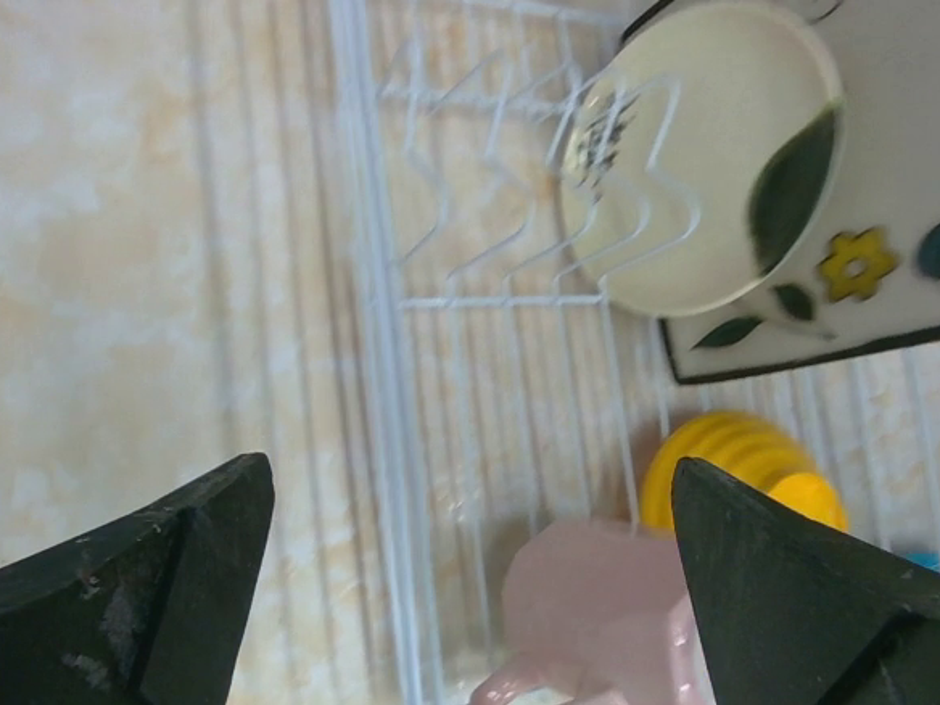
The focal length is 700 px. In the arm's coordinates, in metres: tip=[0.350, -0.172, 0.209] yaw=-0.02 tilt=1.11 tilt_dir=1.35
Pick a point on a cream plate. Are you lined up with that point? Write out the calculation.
Cream plate: pixel (704, 137)
Spot straight below the gripper: (312, 505)
Offset right in the image ≈ 0.173 m
Offset up in the image ≈ 0.184 m
Image right, in the arm's axes = (cos(yaw), sin(yaw)) = (cos(-0.02), sin(-0.02)) = (1.000, -0.020)
Image up, in the arm's axes = (-sin(yaw), cos(yaw)) = (0.020, 1.000)
Move = offset right × image right + offset up × image up = 0.173 × (1.000, -0.020) + 0.184 × (0.020, 1.000) = (0.177, 0.181) m
Goal = tip + move = (0.350, -0.172) + (0.177, 0.181) = (0.527, 0.009) m
Distance to move = √(0.177² + 0.181²) = 0.253 m
Lined up (within 0.02 m)? 0.253 ≥ 0.02, so no
